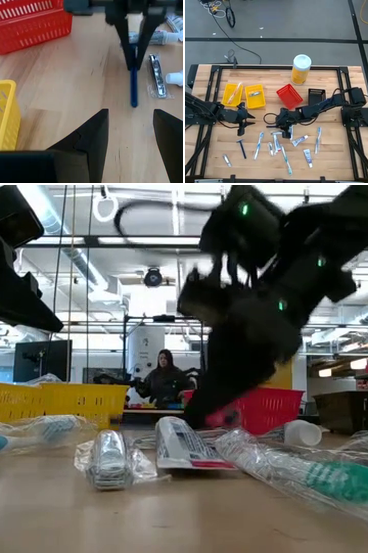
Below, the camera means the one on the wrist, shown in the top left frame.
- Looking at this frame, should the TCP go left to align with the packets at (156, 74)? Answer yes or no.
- no
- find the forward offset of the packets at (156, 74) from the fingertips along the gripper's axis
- 159 mm
